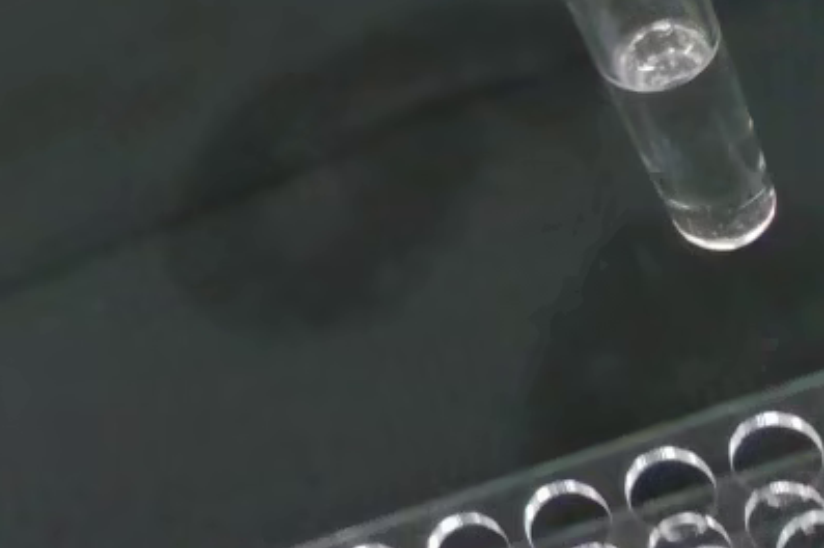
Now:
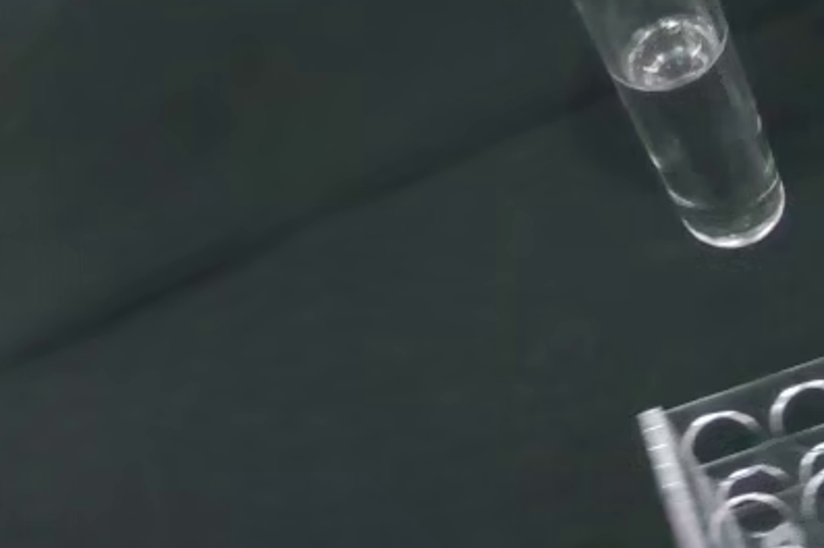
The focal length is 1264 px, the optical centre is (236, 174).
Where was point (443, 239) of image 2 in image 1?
[19, 363]
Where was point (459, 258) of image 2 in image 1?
[32, 385]
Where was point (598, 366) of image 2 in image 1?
[144, 517]
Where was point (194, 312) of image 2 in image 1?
out of view
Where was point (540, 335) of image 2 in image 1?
[94, 478]
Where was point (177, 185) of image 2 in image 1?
out of view
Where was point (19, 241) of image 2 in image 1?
out of view
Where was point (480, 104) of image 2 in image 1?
[80, 216]
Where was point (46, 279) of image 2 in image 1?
out of view
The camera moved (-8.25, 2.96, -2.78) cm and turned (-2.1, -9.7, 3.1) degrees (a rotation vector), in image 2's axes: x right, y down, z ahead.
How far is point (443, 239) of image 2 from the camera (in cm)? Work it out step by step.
In image 1: (19, 363)
Lens distortion: small
Without the rotation = (19, 363) rotated by (2.1, 9.7, -3.1) degrees = (245, 319)
Disparity in x = 245 - 443 = -198 px
Pixels from centre = 245 - 236 = 9 px
Depth = (focal length * move right - pixels from centre * move ahead) / disparity = (1264 * (-8.25) - 9 * (-2.78)) / (-198) = (-10428 - (-25.02)) / (-198) = -10402.98 / (-198) = 52.5 cm
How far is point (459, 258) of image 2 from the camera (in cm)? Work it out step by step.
In image 1: (32, 385)
Lens distortion: small
Without the rotation = (32, 385) rotated by (2.1, 9.7, -3.1) degrees = (258, 340)
Disparity in x = 258 - 459 = -201 px
Pixels from centre = 258 - 236 = 22 px
Depth = (focal length * move right - pixels from centre * move ahead) / disparity = (1264 * (-8.25) - 22 * (-2.78)) / (-201) = (-10428 - (-61.16)) / (-201) = -10366.84 / (-201) = 51.6 cm
